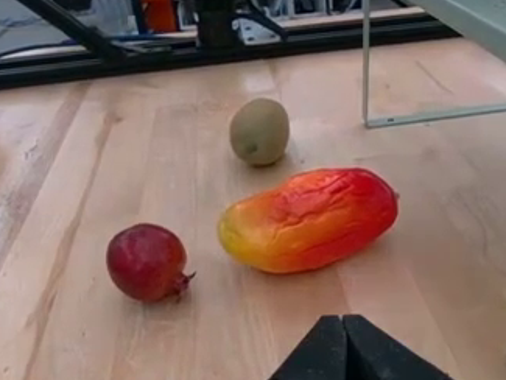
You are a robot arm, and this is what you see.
Question: Any idea how wide the red fruit at (148, 256) is (cm)? A rough figure will do.
Answer: Around 5 centimeters

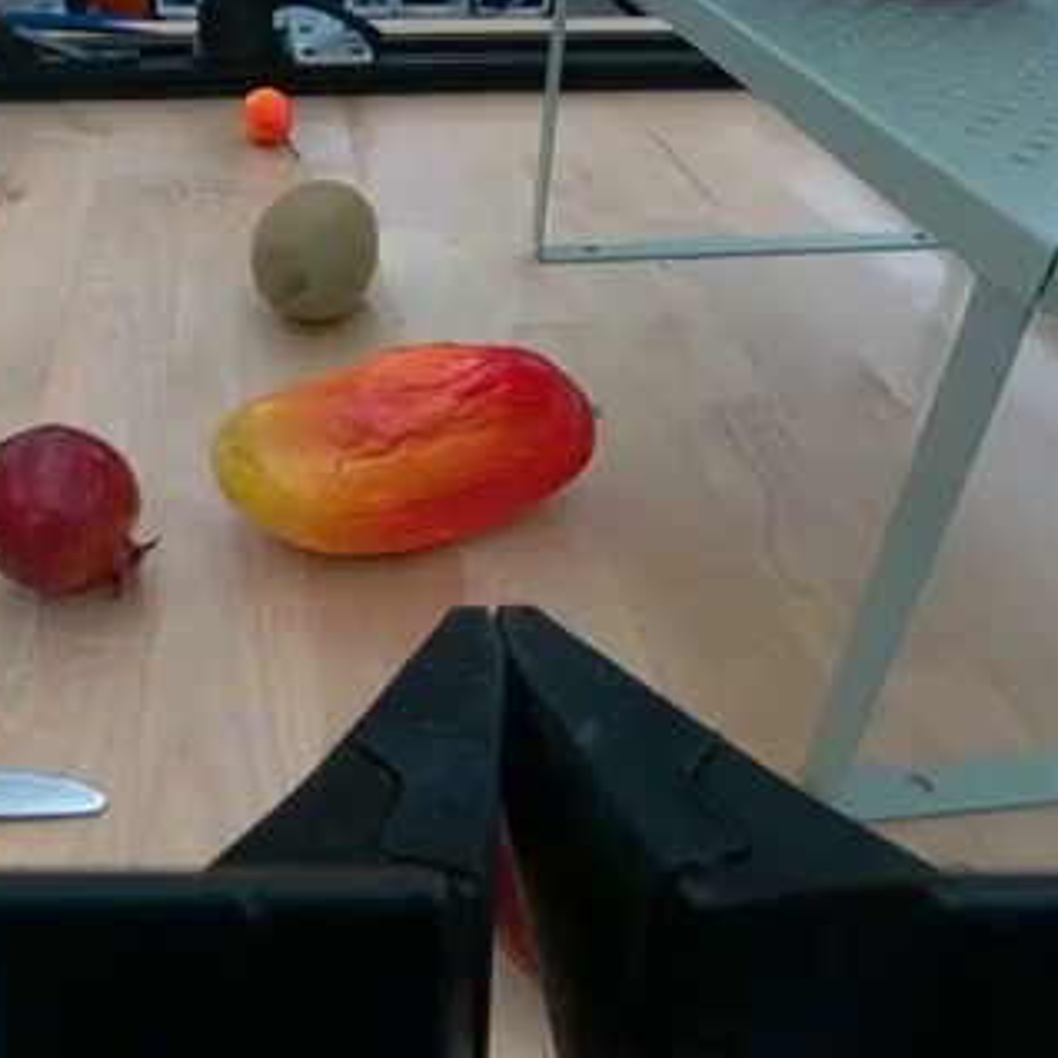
Question: Any idea how wide the fruit at (384, 460) is (cm)? A rough figure will do.
Answer: Around 6 centimeters

